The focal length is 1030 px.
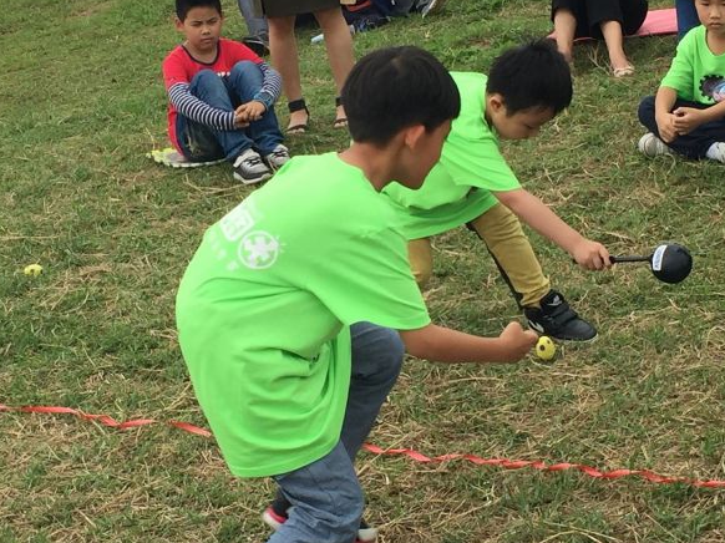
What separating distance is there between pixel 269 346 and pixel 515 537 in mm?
1002

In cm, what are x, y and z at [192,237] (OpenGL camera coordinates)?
(-81, 16, -489)

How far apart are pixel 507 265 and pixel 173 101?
2613 millimetres

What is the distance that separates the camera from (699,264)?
3.94m

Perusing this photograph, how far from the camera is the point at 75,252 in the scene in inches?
191

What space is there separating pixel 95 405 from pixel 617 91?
3438 millimetres

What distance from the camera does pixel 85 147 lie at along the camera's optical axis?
20.8ft

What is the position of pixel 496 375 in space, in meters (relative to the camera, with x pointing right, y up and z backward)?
(0.45, -0.35, -3.50)

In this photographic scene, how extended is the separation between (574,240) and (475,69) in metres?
3.63

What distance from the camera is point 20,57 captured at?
9.48 m

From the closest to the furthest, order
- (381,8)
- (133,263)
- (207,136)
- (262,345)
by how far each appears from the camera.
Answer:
1. (262,345)
2. (133,263)
3. (207,136)
4. (381,8)

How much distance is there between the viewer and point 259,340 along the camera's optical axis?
7.11 feet

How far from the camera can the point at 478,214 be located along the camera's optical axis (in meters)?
3.65

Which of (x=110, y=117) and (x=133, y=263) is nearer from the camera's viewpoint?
(x=133, y=263)

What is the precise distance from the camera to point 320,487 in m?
2.27

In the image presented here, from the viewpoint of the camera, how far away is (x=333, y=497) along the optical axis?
2.26 m

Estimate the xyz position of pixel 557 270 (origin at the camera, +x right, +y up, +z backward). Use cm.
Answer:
(77, 0, -412)

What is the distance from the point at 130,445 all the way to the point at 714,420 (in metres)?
1.84

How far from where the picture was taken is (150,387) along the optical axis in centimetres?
371

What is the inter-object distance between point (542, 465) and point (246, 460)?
1097 millimetres

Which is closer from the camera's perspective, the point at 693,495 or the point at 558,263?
the point at 693,495

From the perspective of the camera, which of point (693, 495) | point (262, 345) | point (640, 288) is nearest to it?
point (262, 345)
